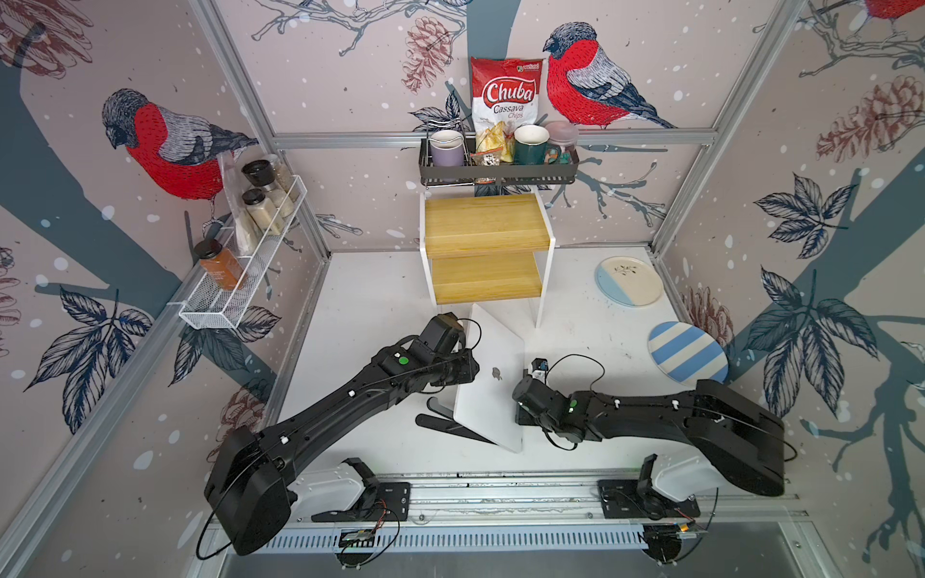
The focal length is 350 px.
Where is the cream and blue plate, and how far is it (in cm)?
(627, 281), 114.3 cm
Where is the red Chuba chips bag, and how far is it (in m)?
(506, 95), 0.800 m
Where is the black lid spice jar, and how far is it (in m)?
(260, 208), 0.769 m
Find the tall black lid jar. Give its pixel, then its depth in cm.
(260, 174), 78.9 cm
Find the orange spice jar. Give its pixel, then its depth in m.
(219, 264), 0.668 m
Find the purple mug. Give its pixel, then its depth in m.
(446, 145), 0.824 m
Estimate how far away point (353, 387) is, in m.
0.505
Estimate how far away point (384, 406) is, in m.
0.530
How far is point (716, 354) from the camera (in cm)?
96.2
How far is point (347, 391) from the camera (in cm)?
49.9
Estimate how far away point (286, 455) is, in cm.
41.7
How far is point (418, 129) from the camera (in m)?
0.963
